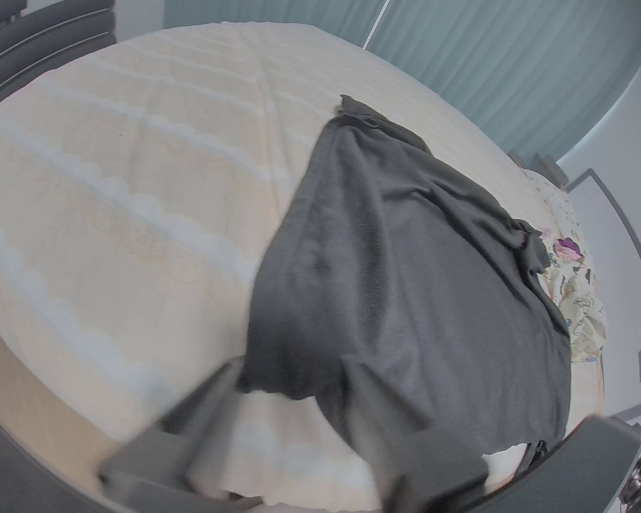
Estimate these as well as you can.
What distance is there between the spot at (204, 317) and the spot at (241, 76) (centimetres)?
29.0cm.
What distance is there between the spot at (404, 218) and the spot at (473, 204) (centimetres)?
18.2cm.
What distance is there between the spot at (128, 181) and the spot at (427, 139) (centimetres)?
43.3cm.
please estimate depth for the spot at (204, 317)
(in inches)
3.6in.
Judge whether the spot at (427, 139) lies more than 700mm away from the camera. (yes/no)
No.
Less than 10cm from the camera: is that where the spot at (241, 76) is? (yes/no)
No.
